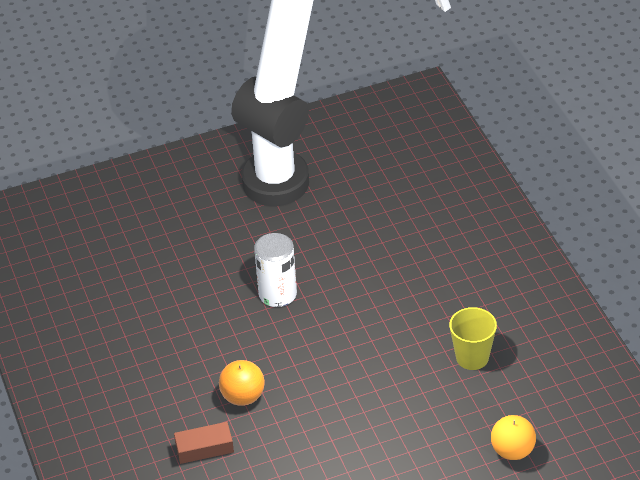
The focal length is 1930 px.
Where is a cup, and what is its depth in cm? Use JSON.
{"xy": [472, 337], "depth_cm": 321.4}
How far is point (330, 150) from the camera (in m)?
3.583
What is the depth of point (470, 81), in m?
4.811
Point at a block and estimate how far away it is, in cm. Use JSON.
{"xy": [203, 442], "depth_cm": 307.0}
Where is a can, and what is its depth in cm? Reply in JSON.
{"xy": [275, 269], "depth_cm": 323.8}
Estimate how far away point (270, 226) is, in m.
3.449
